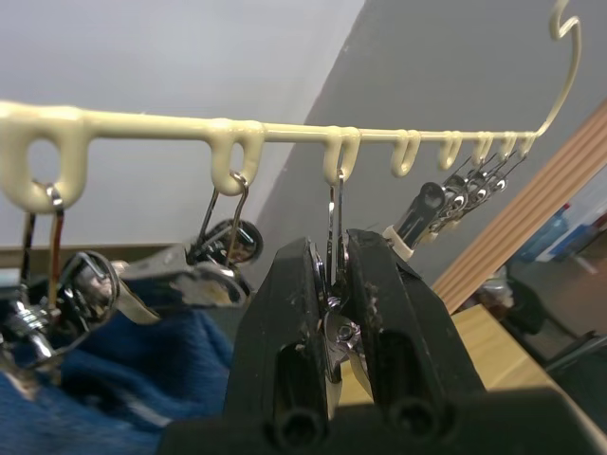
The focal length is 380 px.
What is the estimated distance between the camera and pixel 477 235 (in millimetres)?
493

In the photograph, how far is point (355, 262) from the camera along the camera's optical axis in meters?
0.082

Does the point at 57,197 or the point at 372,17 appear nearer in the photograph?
the point at 57,197

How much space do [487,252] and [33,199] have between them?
18.73 inches

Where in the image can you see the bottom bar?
(284,132)

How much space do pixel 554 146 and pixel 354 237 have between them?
44.7 cm

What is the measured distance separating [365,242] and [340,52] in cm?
94.5

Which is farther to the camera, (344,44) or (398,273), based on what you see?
(344,44)

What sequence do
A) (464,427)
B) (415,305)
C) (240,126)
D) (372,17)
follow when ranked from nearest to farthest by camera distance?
(464,427)
(415,305)
(240,126)
(372,17)

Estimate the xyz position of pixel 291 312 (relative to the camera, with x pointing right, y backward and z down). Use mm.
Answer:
(-3, -71, 16)

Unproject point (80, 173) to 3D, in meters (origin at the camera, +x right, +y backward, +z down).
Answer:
(-0.047, -0.077, -0.011)

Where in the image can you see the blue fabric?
(113, 371)

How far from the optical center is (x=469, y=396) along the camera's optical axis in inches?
2.01

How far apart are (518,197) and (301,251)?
0.440 meters

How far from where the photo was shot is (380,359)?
65mm

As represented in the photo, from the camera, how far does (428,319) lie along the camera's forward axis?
6.8cm

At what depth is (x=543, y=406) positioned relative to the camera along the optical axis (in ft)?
0.159

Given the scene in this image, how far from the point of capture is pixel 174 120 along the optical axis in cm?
9.3

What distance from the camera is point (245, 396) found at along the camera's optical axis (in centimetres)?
6.0
